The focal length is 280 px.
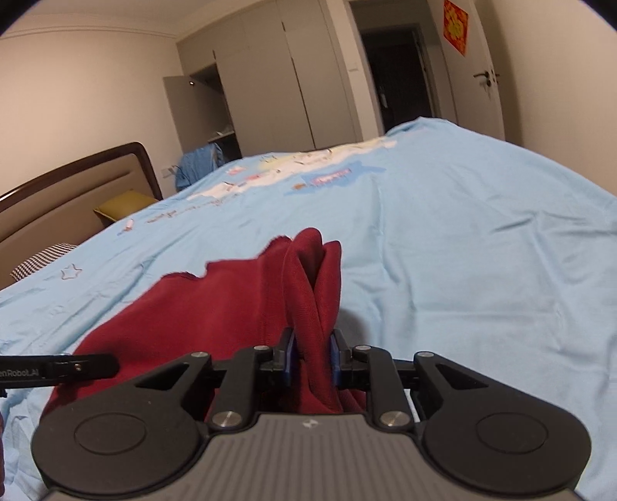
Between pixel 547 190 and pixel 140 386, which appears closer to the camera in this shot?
pixel 140 386

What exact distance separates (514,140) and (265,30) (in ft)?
8.855

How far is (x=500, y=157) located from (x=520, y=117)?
197.3cm

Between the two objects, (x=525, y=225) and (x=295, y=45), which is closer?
(x=525, y=225)

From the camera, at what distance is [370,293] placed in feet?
0.891

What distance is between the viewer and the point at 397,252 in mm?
327

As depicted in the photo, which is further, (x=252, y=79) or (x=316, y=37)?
(x=252, y=79)

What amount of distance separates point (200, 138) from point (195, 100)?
1.697ft

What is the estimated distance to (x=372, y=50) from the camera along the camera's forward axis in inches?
123.23

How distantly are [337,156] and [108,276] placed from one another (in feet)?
3.250

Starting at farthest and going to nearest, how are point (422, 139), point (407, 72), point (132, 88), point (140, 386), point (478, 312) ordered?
point (407, 72) > point (132, 88) > point (422, 139) > point (478, 312) > point (140, 386)

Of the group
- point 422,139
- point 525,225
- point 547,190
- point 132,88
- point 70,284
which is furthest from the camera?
point 132,88

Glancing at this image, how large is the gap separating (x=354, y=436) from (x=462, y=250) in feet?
0.960

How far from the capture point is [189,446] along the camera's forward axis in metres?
0.047

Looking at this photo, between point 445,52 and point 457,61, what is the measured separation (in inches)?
10.74

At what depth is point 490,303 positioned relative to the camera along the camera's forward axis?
0.211 metres

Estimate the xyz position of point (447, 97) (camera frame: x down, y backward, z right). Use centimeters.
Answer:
(-213.6, -285.5, 171.9)

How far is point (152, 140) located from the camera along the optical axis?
92.72 inches

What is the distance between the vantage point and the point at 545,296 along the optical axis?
19.0 centimetres

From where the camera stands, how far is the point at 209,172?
8.522 feet

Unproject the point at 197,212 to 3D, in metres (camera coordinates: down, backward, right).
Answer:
(-0.174, -0.873, -0.375)

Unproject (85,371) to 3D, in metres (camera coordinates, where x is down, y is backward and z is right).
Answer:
(0.067, -0.129, -0.144)

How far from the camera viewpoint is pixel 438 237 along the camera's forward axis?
0.330 m
